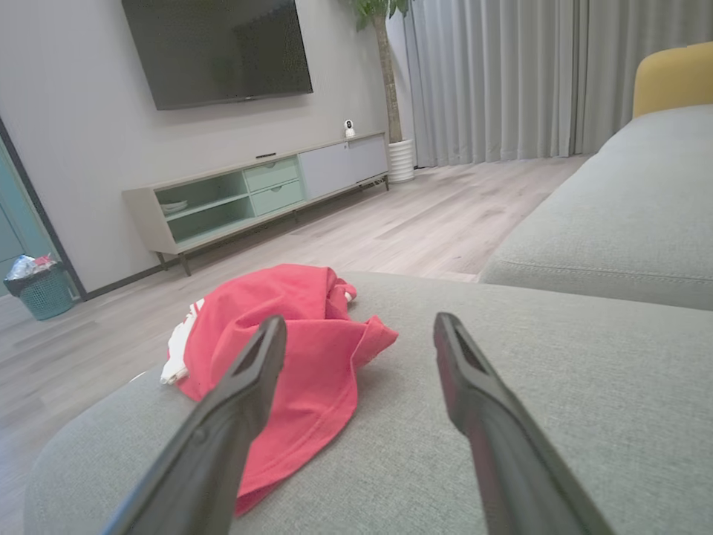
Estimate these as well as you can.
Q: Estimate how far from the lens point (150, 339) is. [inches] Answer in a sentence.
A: Point (150, 339) is at a depth of 54.3 inches.
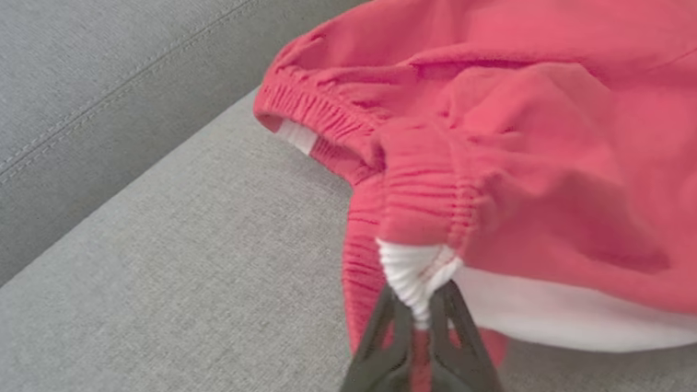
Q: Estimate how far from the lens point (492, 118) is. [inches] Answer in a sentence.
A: Point (492, 118) is at a depth of 4.5 inches.
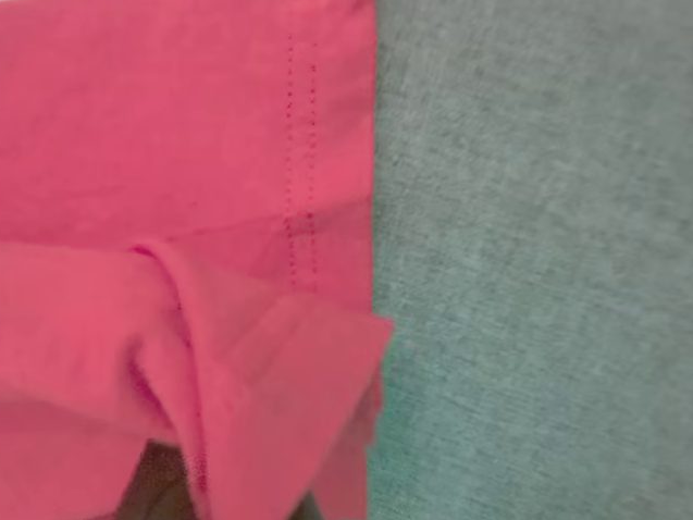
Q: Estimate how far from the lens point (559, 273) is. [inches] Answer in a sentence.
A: Point (559, 273) is at a depth of 5.2 inches.
